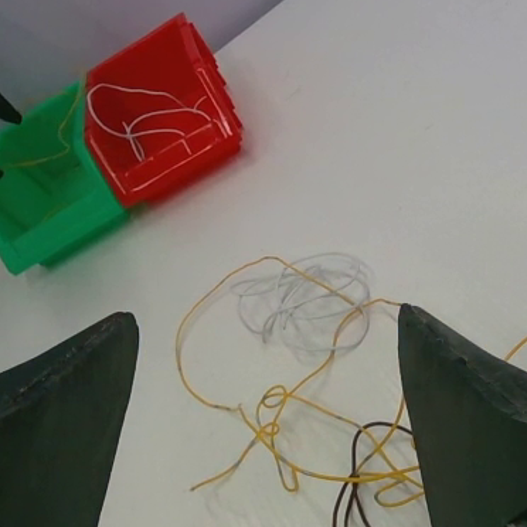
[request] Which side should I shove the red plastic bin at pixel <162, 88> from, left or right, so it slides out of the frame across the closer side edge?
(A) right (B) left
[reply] A
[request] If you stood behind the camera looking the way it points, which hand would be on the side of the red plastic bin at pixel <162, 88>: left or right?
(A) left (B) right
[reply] A
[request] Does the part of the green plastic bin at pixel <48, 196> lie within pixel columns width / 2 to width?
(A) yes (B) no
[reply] B
